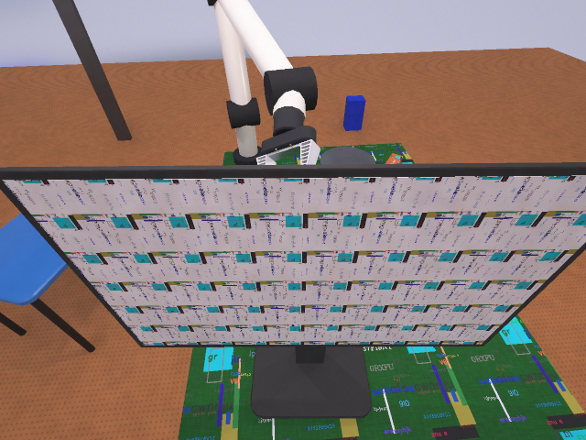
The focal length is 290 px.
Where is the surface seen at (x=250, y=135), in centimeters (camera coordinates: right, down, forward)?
(-14.8, -29.4, 102.0)

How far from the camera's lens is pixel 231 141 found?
8.856 ft

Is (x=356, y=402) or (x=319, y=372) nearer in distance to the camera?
(x=356, y=402)

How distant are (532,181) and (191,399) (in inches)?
24.07

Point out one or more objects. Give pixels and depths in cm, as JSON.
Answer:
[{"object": "monitor", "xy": [309, 258], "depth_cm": 33.4}]

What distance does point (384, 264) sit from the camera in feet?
1.118

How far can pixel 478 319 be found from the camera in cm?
43.2

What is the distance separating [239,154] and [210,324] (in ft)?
2.496

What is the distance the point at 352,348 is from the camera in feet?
1.959

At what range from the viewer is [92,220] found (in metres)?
0.292

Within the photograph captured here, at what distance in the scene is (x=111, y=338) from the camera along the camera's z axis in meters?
1.383

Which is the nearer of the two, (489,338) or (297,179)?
(297,179)

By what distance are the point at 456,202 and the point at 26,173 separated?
38.5 cm

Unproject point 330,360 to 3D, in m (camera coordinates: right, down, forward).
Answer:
(0.075, 0.278, 0.581)

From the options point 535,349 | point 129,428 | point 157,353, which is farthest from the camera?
point 157,353

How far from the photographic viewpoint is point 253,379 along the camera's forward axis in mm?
558

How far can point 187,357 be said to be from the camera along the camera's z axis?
1319mm

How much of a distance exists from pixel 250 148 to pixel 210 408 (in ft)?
2.599
